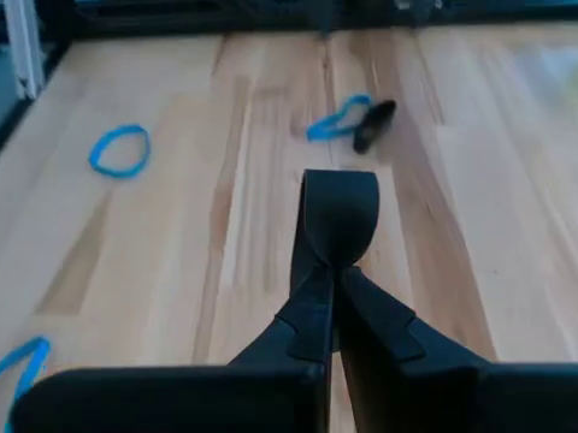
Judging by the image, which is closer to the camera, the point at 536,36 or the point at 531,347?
the point at 531,347

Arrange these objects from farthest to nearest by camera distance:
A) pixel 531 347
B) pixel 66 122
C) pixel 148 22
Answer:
pixel 148 22 → pixel 66 122 → pixel 531 347

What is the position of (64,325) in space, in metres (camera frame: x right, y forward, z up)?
(-0.149, 0.263, -0.073)

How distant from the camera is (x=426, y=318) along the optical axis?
247 mm

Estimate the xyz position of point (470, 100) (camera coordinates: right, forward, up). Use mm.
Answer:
(175, 368, 112)

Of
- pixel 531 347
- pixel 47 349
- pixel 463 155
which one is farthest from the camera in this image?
pixel 463 155

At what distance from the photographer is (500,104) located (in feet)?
1.191

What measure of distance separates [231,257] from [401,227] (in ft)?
0.417

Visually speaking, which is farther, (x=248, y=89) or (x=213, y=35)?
(x=213, y=35)

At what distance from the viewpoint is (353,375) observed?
3.23 inches

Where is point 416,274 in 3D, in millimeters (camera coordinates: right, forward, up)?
(87, 266, -40)

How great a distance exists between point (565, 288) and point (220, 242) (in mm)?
239

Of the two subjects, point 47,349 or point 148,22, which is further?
point 148,22

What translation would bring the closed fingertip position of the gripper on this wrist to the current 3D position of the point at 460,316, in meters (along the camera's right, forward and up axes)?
(0.096, 0.137, -0.046)

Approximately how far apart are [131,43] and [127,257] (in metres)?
0.307

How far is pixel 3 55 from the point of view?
47.6cm

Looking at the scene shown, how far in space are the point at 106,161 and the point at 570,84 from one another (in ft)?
1.468

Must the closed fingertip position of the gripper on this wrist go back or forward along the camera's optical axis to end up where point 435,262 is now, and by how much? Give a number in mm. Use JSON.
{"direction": "forward", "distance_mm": 161}

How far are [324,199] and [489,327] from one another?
19.1 cm

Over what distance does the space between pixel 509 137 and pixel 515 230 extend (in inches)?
3.97

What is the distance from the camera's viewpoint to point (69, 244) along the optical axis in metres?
0.303

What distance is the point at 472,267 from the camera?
0.265m

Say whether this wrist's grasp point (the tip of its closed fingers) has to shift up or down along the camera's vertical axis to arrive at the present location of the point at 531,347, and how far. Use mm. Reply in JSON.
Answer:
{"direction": "down", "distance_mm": 61}

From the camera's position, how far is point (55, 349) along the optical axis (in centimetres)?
25.4

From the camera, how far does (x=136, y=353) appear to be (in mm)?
249

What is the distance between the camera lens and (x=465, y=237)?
28.0cm

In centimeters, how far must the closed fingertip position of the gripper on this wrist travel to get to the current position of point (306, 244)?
1.5
